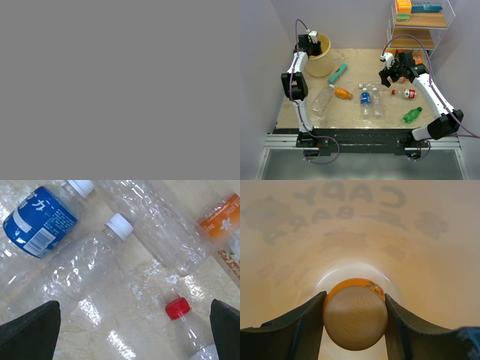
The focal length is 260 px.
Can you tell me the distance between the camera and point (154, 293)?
0.369 metres

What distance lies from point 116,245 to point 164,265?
0.080 metres

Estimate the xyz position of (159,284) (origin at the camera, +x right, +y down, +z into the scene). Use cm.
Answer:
(5.7, 2.0, 36.8)

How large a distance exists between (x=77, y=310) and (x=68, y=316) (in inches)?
0.56

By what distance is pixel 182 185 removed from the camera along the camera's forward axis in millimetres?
353

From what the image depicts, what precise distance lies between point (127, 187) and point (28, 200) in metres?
0.117

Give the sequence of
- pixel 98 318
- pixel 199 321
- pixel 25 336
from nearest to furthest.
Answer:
pixel 25 336 → pixel 199 321 → pixel 98 318

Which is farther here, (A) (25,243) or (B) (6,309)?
(B) (6,309)

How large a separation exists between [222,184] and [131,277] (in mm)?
181

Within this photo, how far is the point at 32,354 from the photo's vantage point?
0.112m

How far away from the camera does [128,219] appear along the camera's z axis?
0.318 m

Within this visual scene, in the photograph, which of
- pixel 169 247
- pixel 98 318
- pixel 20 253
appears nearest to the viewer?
pixel 169 247

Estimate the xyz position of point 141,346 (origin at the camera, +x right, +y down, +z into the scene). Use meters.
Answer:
(0.031, 0.113, 0.378)

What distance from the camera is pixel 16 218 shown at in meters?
0.305

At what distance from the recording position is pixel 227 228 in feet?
0.968

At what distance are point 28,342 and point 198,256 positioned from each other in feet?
0.730

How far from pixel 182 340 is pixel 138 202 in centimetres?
20.0

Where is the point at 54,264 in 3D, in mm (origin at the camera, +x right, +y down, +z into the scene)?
(-84, -7, 341)

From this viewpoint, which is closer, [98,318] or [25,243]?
[25,243]

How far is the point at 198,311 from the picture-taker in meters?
0.370

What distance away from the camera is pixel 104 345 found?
379 mm

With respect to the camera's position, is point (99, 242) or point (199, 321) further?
point (199, 321)

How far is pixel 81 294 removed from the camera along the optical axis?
1.111ft
